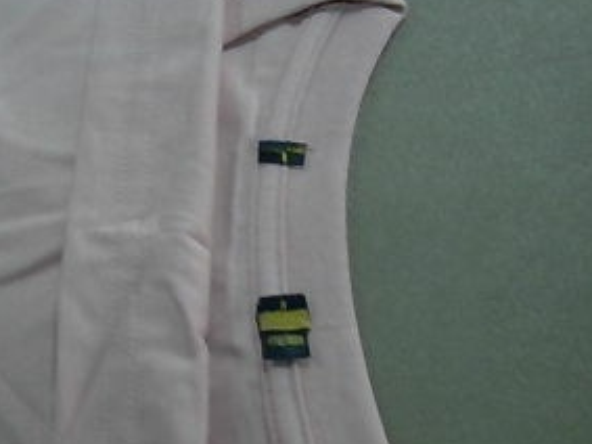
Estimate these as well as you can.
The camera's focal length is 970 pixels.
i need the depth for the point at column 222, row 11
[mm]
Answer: 276 millimetres or so.
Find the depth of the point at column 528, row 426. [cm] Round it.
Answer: Approximately 21 centimetres.
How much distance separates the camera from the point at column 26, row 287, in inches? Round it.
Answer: Around 9 inches.
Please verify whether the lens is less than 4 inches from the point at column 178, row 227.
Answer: no
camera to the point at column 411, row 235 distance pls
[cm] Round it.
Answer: Close to 24 centimetres.
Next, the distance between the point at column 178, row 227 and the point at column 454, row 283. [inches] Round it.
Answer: approx 3 inches
